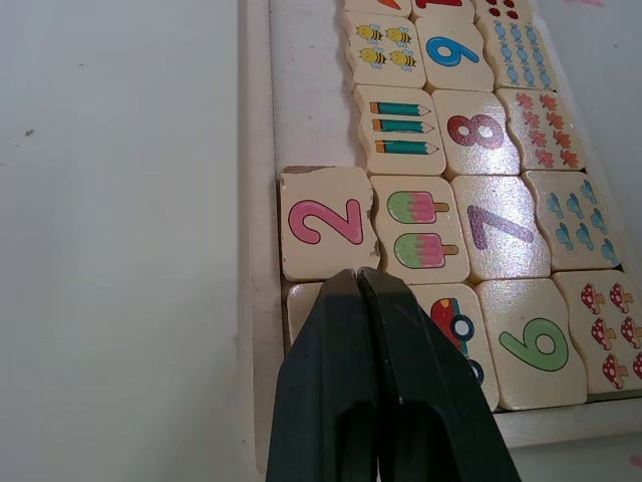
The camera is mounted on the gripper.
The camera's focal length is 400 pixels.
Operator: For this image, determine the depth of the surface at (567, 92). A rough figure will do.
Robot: 16 cm
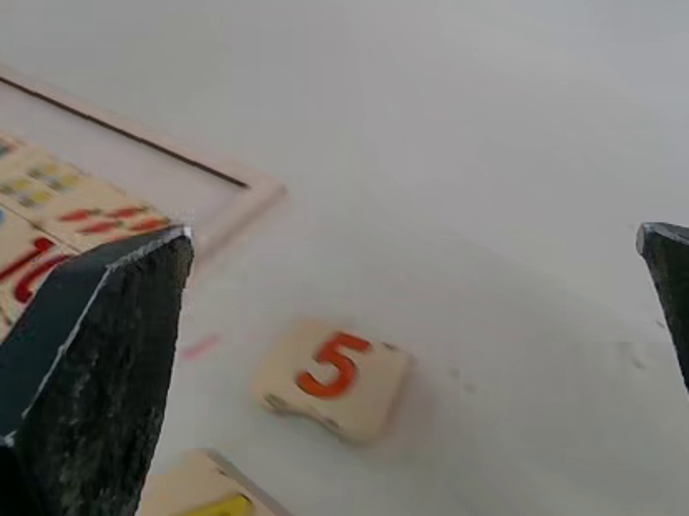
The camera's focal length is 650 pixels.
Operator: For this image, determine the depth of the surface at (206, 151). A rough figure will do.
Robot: 24 cm
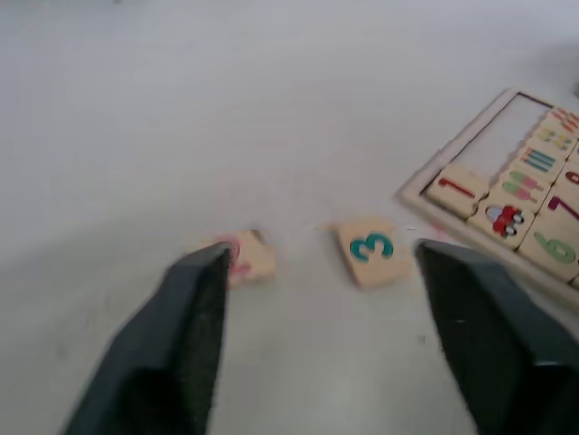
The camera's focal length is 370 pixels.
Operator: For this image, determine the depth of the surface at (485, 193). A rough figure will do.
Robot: 21 cm
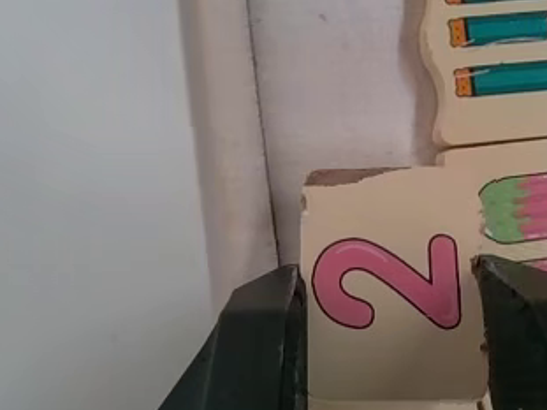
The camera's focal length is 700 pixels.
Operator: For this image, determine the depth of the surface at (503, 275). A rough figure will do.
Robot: 9 cm
